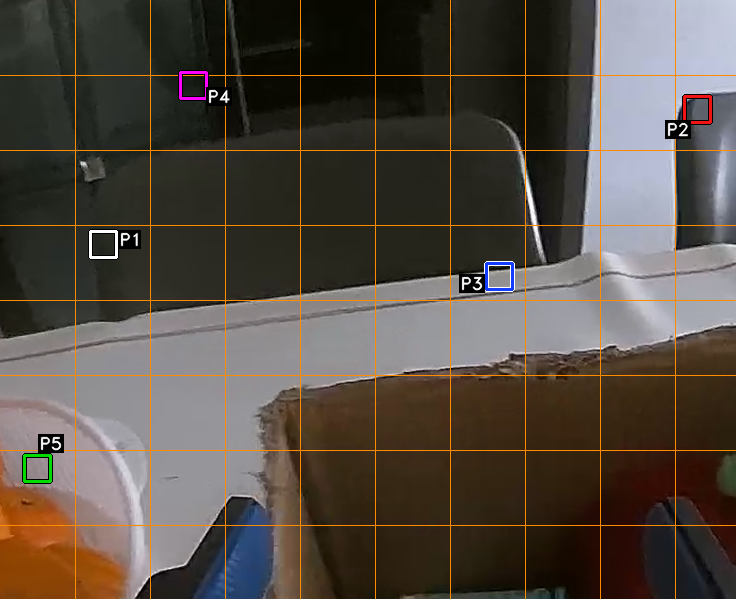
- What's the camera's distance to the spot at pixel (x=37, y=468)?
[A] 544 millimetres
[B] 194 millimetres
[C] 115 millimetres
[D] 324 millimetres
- [D] 324 millimetres
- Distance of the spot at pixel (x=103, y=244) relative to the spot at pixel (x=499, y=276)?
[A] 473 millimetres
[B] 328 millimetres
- [B] 328 millimetres
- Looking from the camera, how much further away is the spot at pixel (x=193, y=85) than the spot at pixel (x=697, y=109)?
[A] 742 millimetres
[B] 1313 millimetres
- [A] 742 millimetres
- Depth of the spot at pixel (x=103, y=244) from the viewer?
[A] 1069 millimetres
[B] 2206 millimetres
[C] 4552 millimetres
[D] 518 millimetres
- [D] 518 millimetres
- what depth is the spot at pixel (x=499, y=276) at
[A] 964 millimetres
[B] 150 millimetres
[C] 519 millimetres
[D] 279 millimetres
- [C] 519 millimetres
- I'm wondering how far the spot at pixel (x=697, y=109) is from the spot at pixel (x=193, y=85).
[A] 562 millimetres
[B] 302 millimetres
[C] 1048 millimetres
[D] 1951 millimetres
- [C] 1048 millimetres
